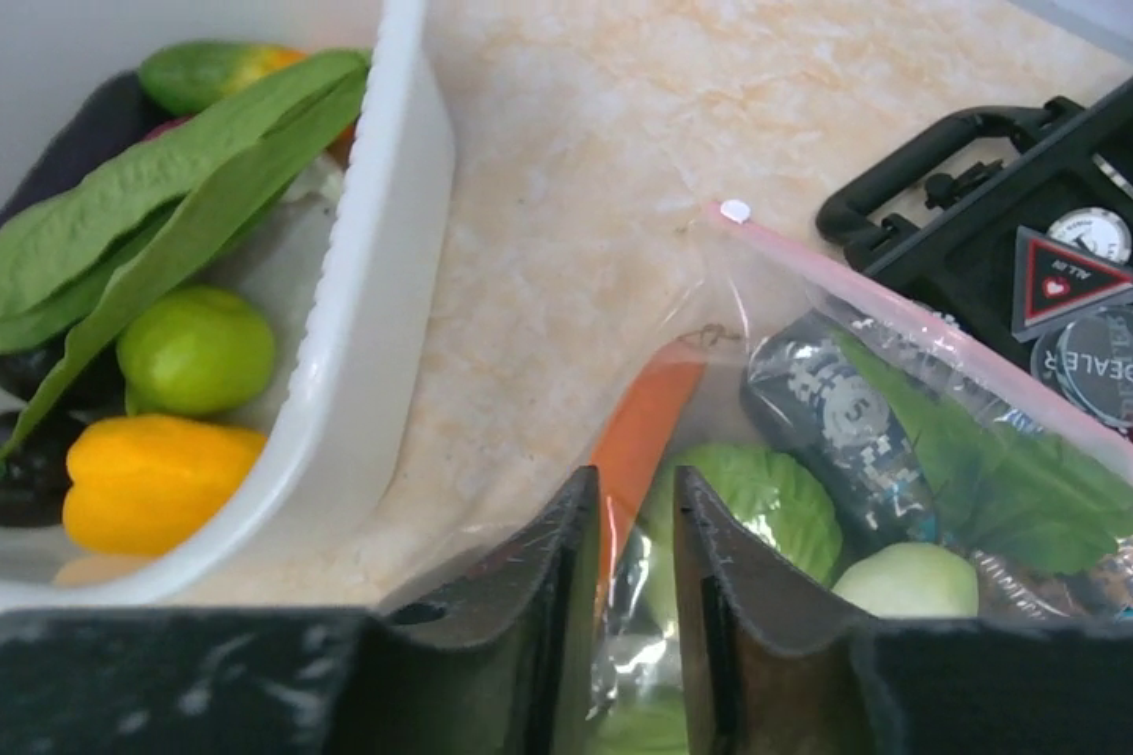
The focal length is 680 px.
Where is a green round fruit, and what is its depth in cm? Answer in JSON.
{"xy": [195, 348], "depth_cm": 33.7}
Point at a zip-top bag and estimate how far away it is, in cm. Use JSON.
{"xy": [757, 309], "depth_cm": 36.0}
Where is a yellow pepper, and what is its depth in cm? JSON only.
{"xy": [151, 472], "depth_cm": 31.4}
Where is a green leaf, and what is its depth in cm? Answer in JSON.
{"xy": [996, 472], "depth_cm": 28.5}
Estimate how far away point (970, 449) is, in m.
0.293
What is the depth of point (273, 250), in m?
0.415
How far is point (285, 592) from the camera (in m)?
0.365
